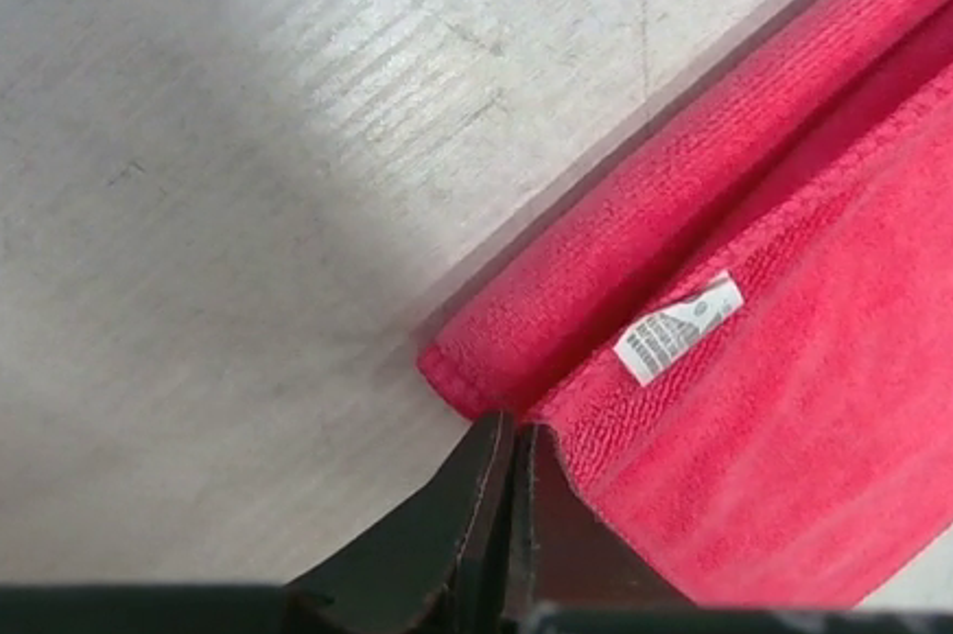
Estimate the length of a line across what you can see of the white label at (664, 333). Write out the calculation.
Actual size ≈ 2.8 cm
Endpoints: (625, 366), (733, 279)
Size in pixels = sqrt((733 - 625)^2 + (366 - 279)^2) = 139 px
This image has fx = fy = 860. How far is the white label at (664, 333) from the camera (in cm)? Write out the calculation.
Depth = focal length * actual size / size in pixels = 860 * 2.8 / 139 = 17.3 cm
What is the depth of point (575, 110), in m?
0.152
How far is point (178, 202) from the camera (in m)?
0.132
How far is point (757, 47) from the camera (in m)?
0.161
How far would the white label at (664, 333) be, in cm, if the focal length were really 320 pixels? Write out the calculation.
Depth = focal length * actual size / size in pixels = 320 * 2.8 / 139 = 6.4 cm
